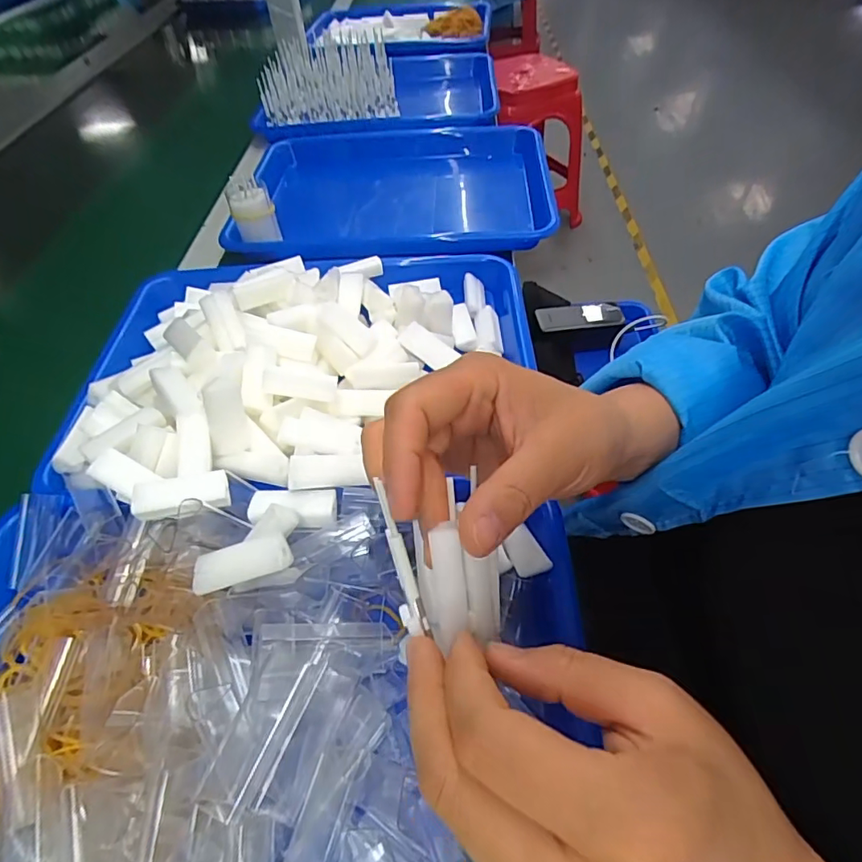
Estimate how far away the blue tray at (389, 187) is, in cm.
58.1
